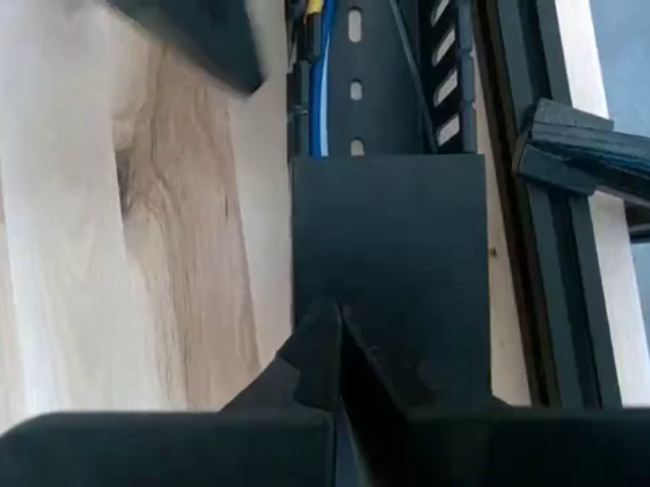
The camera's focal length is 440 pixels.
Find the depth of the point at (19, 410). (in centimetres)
The camera is 15.2 cm from the point at (19, 410).

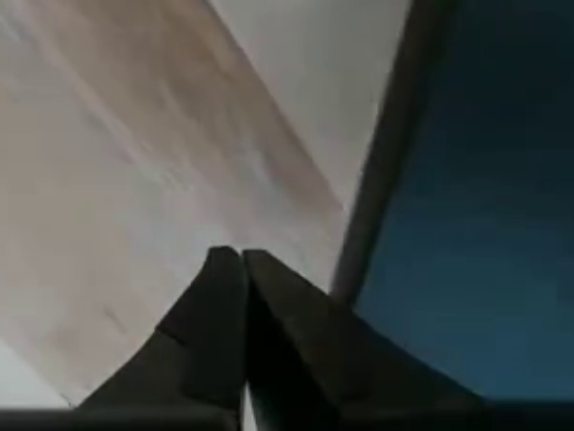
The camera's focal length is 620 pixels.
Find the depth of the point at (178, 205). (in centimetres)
The camera is 12.9 cm from the point at (178, 205).

